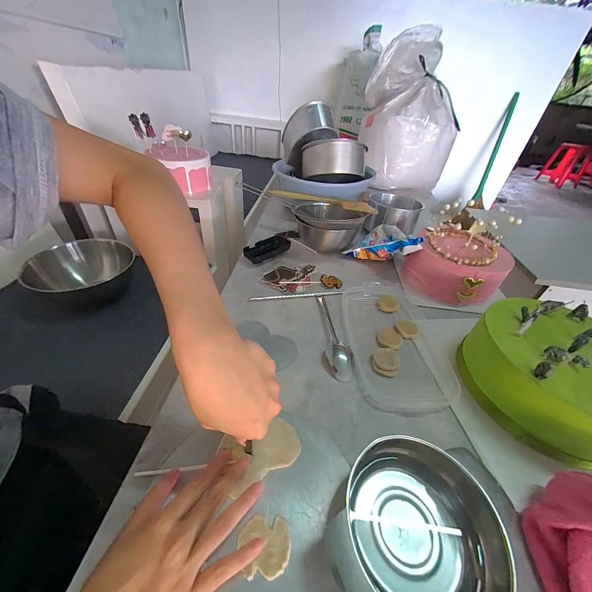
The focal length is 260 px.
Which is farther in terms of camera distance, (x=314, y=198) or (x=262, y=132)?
(x=262, y=132)

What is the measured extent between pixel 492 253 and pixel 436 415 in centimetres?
33.3

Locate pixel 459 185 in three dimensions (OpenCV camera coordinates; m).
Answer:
(1.384, -0.935, 2.193)

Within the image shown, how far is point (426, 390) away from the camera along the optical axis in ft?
1.152

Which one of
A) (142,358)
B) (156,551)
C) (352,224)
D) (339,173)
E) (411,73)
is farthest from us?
(411,73)

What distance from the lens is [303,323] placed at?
0.433 meters

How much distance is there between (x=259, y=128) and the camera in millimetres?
2027

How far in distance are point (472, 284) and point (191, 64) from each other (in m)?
2.533

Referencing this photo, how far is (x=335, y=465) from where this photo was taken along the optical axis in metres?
0.276

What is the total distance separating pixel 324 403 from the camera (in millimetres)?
332

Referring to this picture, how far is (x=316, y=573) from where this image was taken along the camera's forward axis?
21.7 centimetres

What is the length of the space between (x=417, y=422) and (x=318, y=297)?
0.839ft

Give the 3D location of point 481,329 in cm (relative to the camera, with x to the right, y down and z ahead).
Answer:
(25.3, 4.5, 35.2)

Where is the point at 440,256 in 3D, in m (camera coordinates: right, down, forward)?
(0.269, -0.074, 0.482)

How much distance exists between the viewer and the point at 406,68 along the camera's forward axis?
37.18 inches

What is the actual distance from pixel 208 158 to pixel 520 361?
82.9cm

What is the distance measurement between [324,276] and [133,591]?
46.4cm

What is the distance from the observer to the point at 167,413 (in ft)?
1.008

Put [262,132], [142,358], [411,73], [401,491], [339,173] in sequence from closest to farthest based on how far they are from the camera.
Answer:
[401,491]
[142,358]
[339,173]
[411,73]
[262,132]

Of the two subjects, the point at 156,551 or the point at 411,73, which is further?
the point at 411,73

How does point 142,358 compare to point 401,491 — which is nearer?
point 401,491

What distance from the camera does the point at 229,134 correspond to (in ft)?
7.087

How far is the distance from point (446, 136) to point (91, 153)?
1.089 metres
